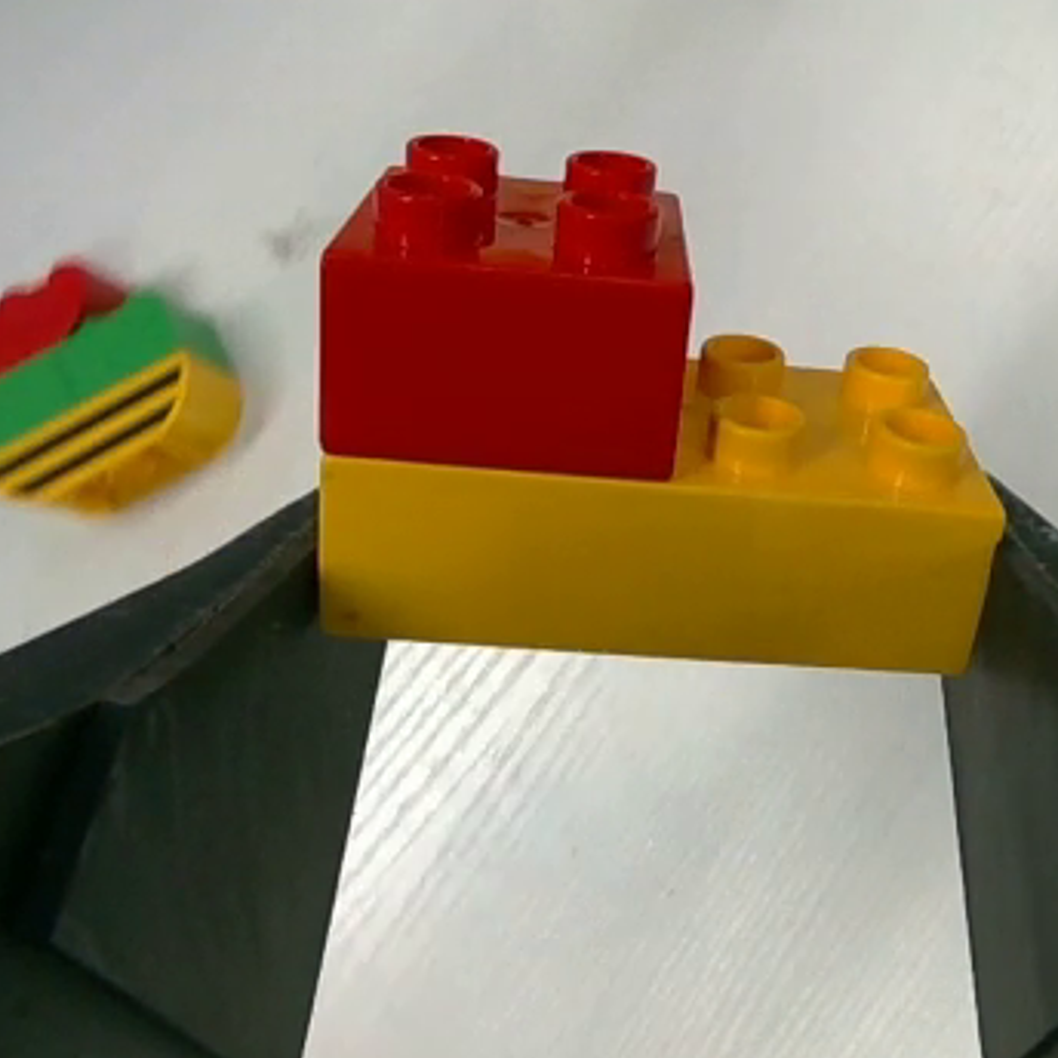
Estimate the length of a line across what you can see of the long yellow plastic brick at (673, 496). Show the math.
Actual size ≈ 6.2 cm
Edges: (321, 476), (999, 515)
Apparent size = √((999 − 321)² + (515 − 476)²) = 679 px
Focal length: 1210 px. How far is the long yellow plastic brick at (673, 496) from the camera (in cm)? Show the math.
Depth = focal length × actual size ÷ apparent size = 1210 × 6.2 ÷ 679 = 11.0 cm
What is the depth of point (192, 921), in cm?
9.1
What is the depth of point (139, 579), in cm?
33.4
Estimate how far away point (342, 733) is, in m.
0.127
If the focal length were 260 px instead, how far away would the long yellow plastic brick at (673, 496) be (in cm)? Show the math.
Depth = focal length × actual size ÷ apparent size = 260 × 6.2 ÷ 679 = 2.4 cm
